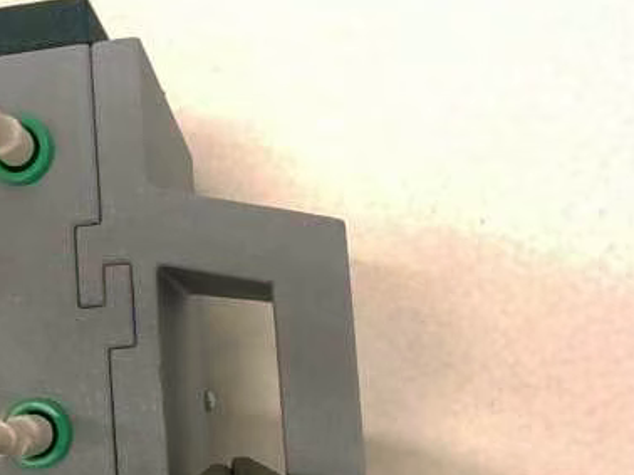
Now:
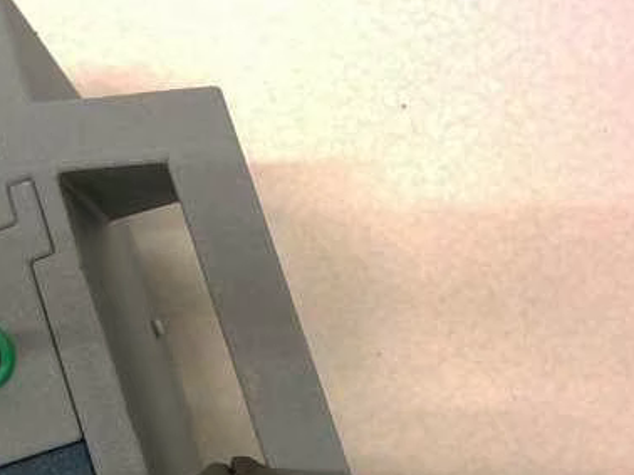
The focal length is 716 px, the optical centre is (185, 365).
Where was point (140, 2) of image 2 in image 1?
[606, 64]
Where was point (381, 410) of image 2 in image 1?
out of view
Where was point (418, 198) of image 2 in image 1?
out of view
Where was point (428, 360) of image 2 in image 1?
out of view
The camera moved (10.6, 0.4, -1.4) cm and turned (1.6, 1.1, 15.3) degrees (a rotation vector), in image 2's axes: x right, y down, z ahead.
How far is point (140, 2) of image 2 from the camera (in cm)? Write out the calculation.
Same point in image 1: (606, 64)
Lens distortion: small
With the camera's turn undone = (606, 64) rotated by (-1.6, -1.1, -15.3) degrees = (493, -6)
Parallax in x = 493 - 140 = 353 px
Pixels from centre = 493 - 185 = 308 px
Depth = (focal length × move right - pixels from centre × move ahead) / parallax = (716 × 10.6 - 308 × (-1.4)) / 353 = (7589.6 - (-431.2)) / 353 = 8020.8 / 353 = 22.7 cm
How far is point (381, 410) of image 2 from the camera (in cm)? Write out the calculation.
Same point in image 1: out of view, so can't triangulate
Depth ≈ 21.2 cm
